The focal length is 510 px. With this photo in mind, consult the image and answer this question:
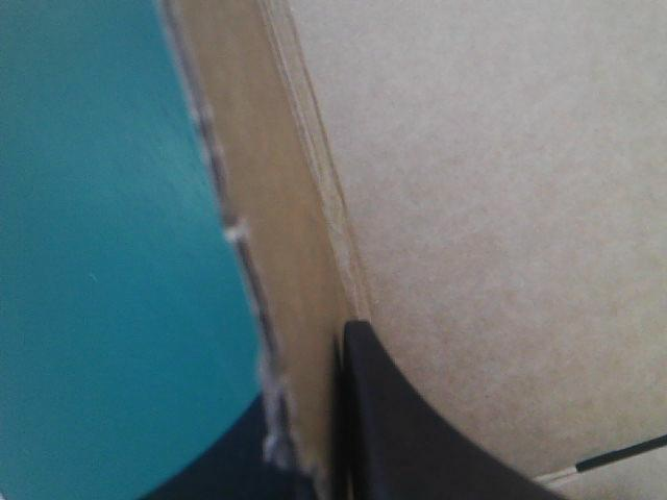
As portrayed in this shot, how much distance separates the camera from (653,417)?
197mm

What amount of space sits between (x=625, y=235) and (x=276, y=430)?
0.17 meters

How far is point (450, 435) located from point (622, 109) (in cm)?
17.4

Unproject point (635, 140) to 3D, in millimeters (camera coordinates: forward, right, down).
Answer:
(197, 116, -32)

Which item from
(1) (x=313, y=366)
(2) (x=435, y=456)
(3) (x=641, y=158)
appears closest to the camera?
(2) (x=435, y=456)

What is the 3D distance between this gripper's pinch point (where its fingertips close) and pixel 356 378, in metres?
0.03

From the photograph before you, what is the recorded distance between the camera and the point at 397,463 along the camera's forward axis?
65 mm

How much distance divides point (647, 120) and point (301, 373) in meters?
0.17

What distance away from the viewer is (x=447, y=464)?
0.211 feet

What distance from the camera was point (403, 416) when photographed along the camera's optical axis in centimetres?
7.8

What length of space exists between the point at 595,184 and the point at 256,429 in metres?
0.18

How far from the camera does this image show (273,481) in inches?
2.42

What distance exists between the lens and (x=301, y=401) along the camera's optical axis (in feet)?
0.27

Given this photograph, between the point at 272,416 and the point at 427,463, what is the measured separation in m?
0.03

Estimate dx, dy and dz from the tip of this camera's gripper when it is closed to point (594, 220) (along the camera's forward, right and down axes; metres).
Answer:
(0.083, 0.102, -0.033)

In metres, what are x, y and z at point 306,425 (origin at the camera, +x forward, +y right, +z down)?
(0.077, -0.003, 0.030)

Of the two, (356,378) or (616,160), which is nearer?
(356,378)

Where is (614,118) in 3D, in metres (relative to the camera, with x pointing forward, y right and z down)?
(0.199, 0.109, -0.041)

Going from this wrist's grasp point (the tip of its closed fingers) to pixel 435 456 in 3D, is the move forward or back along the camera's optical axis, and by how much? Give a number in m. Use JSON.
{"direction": "back", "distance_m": 0.054}

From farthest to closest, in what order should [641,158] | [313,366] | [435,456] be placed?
[641,158] > [313,366] > [435,456]

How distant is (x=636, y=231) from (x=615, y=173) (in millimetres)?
24

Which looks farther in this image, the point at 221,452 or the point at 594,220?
the point at 594,220

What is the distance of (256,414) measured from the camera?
7.9cm

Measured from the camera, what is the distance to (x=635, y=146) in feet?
0.65

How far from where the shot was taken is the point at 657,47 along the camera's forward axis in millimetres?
193

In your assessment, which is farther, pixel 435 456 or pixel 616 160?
pixel 616 160
